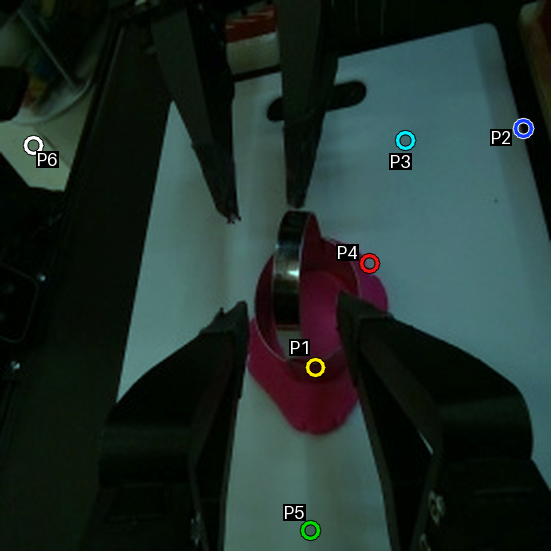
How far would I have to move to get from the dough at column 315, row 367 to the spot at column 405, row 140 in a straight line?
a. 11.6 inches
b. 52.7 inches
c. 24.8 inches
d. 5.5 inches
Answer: d.
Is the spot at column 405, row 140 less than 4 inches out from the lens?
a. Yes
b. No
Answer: b.
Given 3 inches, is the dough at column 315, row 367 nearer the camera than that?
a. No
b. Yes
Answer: a.
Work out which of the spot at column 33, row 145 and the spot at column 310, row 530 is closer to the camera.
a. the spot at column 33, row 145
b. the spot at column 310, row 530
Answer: b.
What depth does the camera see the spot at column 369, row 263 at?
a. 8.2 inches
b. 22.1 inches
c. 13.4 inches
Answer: a.
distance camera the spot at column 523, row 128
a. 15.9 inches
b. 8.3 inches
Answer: b.
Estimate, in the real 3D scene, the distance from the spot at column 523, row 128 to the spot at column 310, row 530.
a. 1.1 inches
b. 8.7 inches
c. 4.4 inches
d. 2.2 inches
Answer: b.
